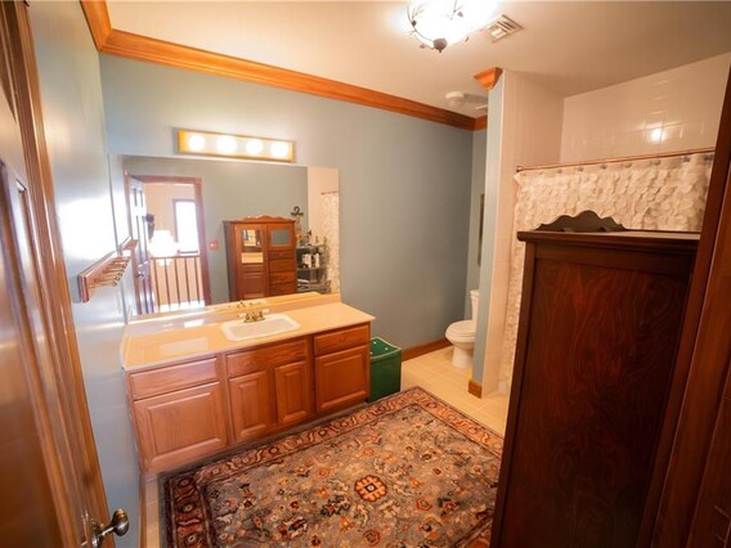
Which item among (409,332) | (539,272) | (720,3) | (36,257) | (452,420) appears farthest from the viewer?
(409,332)

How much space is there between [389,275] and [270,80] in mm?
1918

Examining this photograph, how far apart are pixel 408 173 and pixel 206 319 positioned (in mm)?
2220

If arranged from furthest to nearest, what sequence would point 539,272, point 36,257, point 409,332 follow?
point 409,332 > point 539,272 > point 36,257

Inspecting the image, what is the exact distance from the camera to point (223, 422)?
198 centimetres

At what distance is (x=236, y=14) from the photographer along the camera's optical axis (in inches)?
67.5

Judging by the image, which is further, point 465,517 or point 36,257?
point 465,517

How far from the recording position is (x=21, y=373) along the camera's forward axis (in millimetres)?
403

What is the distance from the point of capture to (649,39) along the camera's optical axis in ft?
6.45

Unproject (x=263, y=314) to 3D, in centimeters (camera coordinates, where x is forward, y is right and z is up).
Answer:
(247, -79, -31)

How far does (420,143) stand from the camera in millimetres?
3179

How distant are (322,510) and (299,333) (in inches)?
38.9

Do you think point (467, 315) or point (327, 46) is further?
point (467, 315)

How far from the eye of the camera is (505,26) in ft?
5.95

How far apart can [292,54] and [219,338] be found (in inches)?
75.6

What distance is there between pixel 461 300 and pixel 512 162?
177cm

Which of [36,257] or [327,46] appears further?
[327,46]

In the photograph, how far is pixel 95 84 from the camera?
1.68 metres

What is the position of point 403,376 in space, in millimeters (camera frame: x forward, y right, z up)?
(3161, 369, -997)

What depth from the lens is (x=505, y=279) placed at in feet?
8.89

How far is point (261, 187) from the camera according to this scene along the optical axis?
2440mm

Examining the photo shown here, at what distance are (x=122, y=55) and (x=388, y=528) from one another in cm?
301

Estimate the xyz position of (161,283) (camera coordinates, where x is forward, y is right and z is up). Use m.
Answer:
(2.20, -1.40, -0.07)
